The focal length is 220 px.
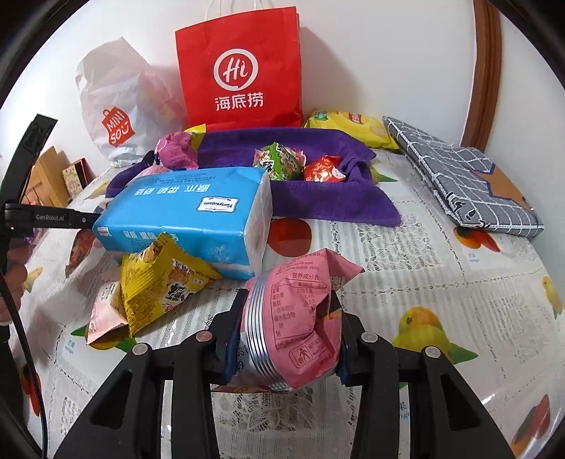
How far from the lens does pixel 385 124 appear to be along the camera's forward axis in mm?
353

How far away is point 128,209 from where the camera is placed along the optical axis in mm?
144

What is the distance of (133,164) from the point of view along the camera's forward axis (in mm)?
396

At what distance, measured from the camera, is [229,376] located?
6.5 cm

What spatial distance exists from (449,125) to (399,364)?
0.611 m

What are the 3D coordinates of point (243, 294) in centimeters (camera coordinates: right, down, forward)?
(-2.1, 2.6, 10.1)

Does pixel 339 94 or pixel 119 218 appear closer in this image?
pixel 119 218

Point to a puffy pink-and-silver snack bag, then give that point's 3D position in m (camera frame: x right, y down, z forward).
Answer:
(293, 317), at (0.002, 0.029, 0.079)

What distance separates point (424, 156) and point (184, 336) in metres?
0.353

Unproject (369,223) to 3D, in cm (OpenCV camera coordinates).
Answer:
(8.3, -1.7, 20.8)

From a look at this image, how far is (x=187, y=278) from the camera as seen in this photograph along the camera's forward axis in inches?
5.31

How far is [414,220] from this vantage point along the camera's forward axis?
20.9cm

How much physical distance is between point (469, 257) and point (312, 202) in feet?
0.579

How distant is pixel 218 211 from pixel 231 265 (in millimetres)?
38

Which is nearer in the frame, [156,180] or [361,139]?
[156,180]

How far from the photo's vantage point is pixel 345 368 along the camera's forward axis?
66 mm

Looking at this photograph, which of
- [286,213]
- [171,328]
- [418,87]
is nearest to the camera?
[171,328]

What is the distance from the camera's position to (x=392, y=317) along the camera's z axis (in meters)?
0.136
